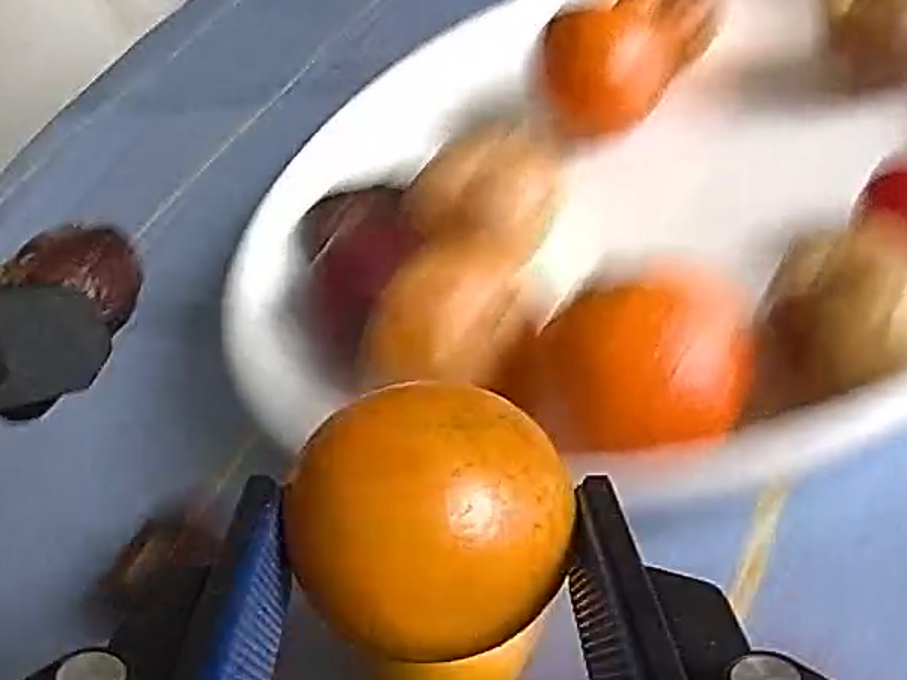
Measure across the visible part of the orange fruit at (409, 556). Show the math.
True span ~ 3.5 cm
Opposite edges: (327, 619), (553, 448)
Apparent span = sqrt((553 - 327)**2 + (619 - 448)**2) = 283 px
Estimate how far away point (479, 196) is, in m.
0.262
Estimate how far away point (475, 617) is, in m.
0.104
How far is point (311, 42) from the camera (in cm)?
53.7
